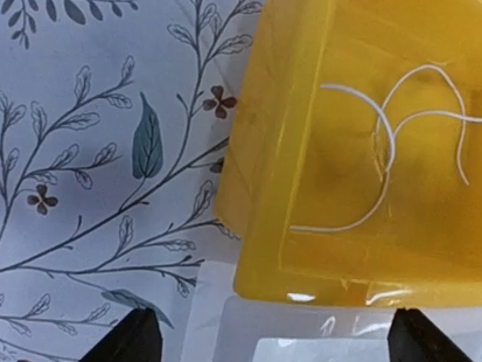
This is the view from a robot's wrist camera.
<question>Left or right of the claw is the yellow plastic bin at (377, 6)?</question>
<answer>right</answer>
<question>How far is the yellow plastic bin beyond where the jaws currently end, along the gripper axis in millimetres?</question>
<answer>about 102mm</answer>
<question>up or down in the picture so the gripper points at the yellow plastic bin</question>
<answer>up</answer>
